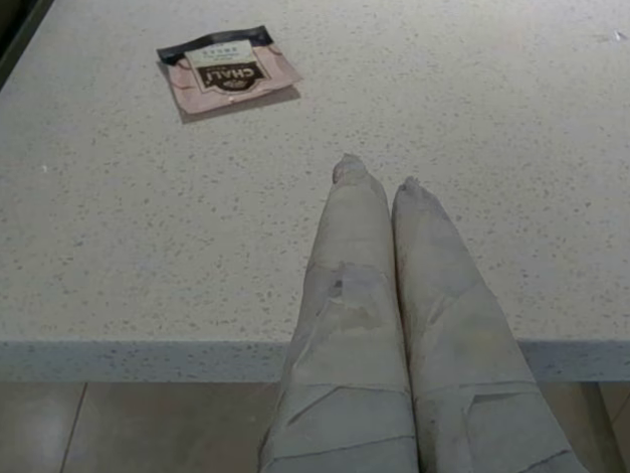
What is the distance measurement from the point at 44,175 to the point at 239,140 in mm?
125

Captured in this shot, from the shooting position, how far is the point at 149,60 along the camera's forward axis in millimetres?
510

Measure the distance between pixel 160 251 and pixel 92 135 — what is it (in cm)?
12.5

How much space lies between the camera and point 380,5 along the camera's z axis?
1.877ft

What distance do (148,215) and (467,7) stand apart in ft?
1.140

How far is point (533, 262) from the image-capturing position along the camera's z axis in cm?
36.3

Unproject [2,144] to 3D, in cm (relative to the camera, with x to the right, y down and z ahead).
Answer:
(-20.8, -6.1, 44.0)

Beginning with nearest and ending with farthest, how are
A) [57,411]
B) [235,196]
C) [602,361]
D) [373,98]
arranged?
[602,361] → [235,196] → [373,98] → [57,411]

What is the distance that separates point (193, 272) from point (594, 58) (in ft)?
1.183

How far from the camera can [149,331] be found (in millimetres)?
332

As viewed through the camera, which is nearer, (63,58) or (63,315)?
(63,315)

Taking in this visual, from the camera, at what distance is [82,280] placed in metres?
0.357

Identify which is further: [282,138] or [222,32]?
[222,32]

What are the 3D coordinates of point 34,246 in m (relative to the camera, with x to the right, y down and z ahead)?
(-0.159, 0.006, 0.374)

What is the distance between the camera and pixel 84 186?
410mm

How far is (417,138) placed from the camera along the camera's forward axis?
440 millimetres

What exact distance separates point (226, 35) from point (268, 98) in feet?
0.274

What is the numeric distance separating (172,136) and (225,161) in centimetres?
4.7

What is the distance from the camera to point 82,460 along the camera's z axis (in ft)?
3.827

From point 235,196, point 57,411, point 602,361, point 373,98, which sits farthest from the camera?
point 57,411

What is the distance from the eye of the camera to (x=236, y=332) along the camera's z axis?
33.2 cm

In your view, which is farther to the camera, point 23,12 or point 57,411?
point 57,411

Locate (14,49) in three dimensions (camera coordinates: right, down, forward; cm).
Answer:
(-22.7, -14.1, 50.2)
